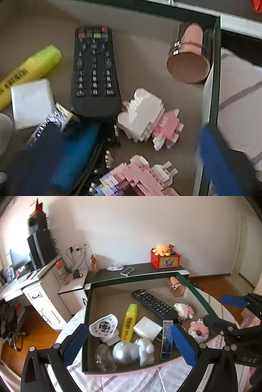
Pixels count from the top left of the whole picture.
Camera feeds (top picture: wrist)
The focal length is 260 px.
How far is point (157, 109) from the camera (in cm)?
21.7
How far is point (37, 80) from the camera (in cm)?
25.6
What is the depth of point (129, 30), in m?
0.320
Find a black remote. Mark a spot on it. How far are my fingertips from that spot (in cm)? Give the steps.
Where the fingertips would meet: pixel (131, 132), depth ≈ 12.9 cm
Black remote: pixel (94, 72), depth ≈ 24.5 cm
Forward = object depth − fingertip depth = 24.5 − 12.9 = 11.6 cm
Right of the fingertips ≈ -3.4 cm
Down from the fingertips ≈ -2.6 cm
Distance = √(forward² + right² + down²) = √(11.6² + (-3.4)² + (-2.6)²) = 12.4 cm
